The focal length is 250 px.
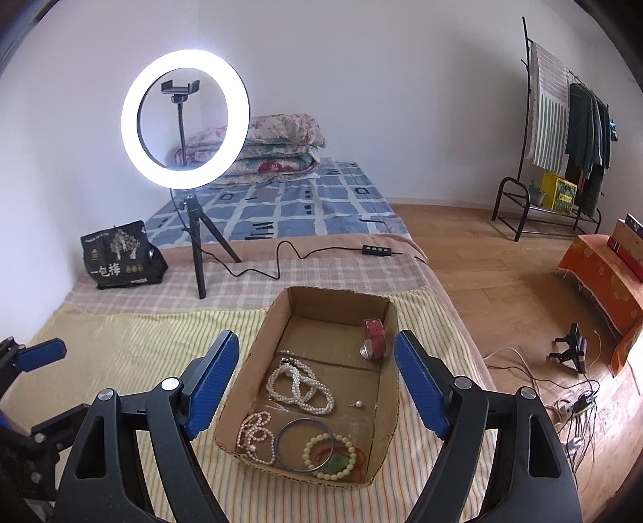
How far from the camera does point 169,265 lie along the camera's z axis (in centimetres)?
54.8

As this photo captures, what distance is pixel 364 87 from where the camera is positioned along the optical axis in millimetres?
1225

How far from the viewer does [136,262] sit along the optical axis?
0.457 meters

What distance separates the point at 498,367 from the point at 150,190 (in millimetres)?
1516

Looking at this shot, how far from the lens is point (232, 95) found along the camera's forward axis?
0.289m

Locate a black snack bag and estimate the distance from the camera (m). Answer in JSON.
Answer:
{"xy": [121, 258], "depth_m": 0.449}

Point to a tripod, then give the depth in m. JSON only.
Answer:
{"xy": [195, 213], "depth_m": 0.431}

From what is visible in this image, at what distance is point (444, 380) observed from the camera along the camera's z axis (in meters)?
0.073

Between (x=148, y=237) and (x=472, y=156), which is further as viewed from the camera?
(x=472, y=156)

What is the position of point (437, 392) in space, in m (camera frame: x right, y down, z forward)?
(0.041, 0.042, 0.069)

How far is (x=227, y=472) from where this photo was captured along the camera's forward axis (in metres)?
0.199

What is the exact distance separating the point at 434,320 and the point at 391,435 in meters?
0.238

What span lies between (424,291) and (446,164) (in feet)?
4.989

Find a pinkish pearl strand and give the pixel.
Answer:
[253,437]

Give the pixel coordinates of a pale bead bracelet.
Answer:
[330,459]

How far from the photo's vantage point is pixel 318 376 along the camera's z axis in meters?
0.310

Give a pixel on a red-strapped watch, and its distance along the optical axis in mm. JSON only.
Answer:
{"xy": [374, 340], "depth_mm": 294}

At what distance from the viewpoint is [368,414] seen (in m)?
0.262

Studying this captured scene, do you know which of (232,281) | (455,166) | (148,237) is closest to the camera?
(232,281)

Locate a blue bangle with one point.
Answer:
(304, 443)

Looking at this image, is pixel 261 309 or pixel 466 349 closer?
pixel 466 349

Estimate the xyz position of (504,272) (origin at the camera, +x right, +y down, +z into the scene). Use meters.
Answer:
(0.964, 0.026, 0.998)

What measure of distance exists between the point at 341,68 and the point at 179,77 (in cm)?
132.4
